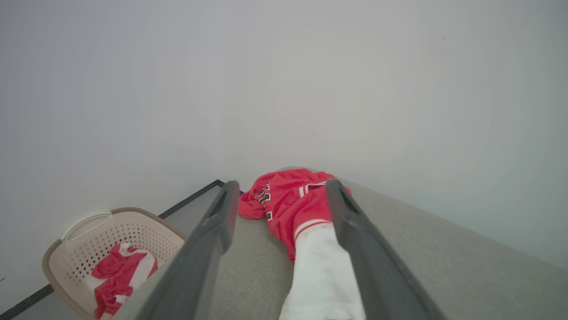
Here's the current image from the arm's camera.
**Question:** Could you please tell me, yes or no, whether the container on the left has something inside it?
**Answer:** Yes, it does.

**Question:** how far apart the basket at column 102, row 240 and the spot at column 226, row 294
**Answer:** 51.8 cm.

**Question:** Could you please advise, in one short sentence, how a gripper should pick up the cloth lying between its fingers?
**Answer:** Pinch a fold of the fabric gently and lift it slowly so it doesn't slip or snag.

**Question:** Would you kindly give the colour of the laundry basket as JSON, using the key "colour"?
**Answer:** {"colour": "beige"}

